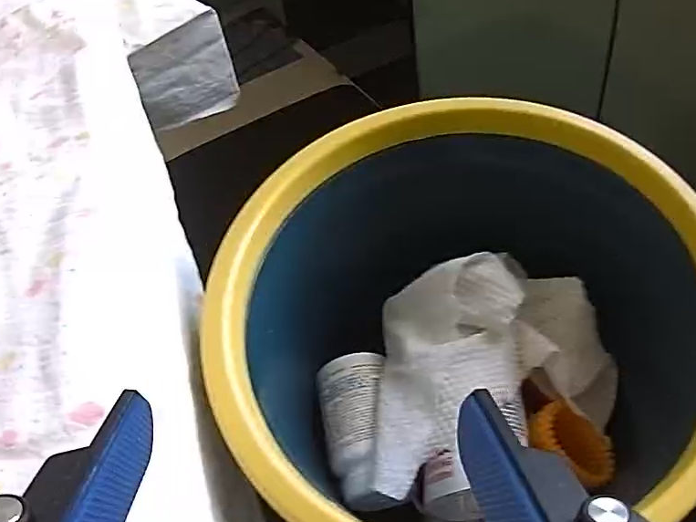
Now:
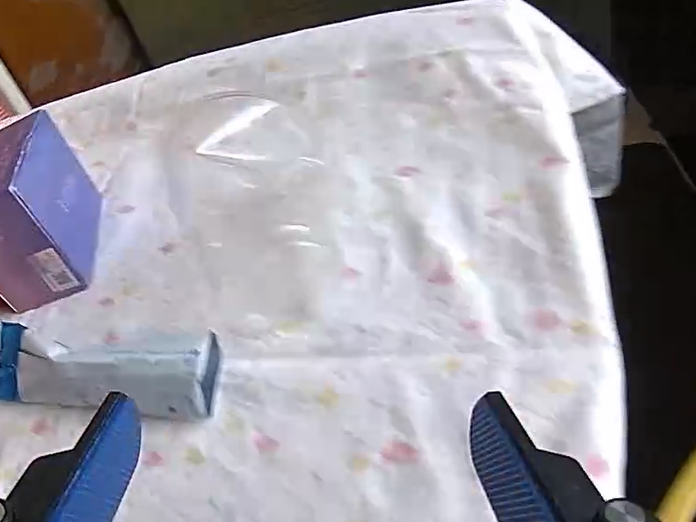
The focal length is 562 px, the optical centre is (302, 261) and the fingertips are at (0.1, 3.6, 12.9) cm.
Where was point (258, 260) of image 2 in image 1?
out of view
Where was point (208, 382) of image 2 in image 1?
out of view
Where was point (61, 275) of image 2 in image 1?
out of view
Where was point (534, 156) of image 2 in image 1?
[66, 51]
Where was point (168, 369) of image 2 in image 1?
out of view
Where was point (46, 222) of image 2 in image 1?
out of view
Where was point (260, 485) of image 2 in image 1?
out of view
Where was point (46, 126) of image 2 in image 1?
out of view
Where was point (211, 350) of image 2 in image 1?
out of view
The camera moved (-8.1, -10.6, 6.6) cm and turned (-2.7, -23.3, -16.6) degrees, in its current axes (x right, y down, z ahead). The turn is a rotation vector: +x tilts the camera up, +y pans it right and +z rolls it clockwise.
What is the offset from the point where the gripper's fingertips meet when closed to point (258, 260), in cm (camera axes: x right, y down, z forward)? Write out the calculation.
Match in image 1: out of view, so can't triangulate
Depth by eye ≈ 26.4 cm
Right of the camera = (x - centre x) * depth / focal length = (258 - 302) * 26.4 / 562 = -2.1 cm
Down from the camera = (y - centre y) * depth / focal length = (260 - 261) * 26.4 / 562 = 0.0 cm
Offset = (right, down, depth) - fingertips = (-2.1, 0.0, 26.4) - (0.1, 3.6, 12.9) = (-2.2, -3.6, 13.5) cm
If I closed now, would that point be between the fingertips? no
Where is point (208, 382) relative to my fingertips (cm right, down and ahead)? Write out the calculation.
Match in image 1: out of view, so can't triangulate
Depth by eye ≈ 21.2 cm
Right of the camera = (x - centre x) * depth / focal length = (208 - 302) * 21.2 / 562 = -3.5 cm
Down from the camera = (y - centre y) * depth / focal length = (382 - 261) * 21.2 / 562 = 4.6 cm
Offset = (right, down, depth) - fingertips = (-3.5, 4.6, 21.2) - (0.1, 3.6, 12.9) = (-3.6, 1.0, 8.3) cm
If I closed now, would that point be between the fingertips? no
